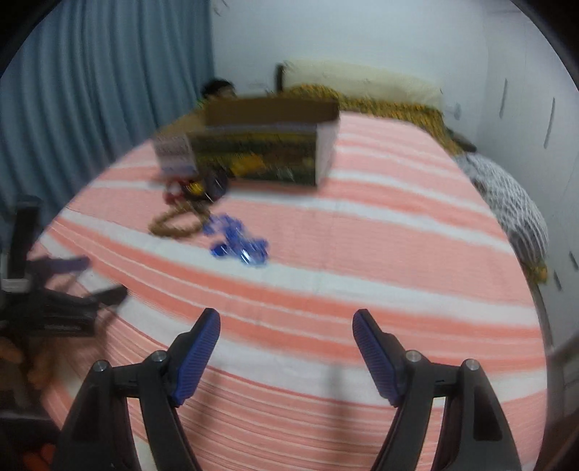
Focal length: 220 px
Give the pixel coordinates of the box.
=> [261, 152]
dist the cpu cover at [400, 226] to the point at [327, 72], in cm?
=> no cpu cover visible
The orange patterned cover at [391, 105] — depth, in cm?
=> 160.0 centimeters
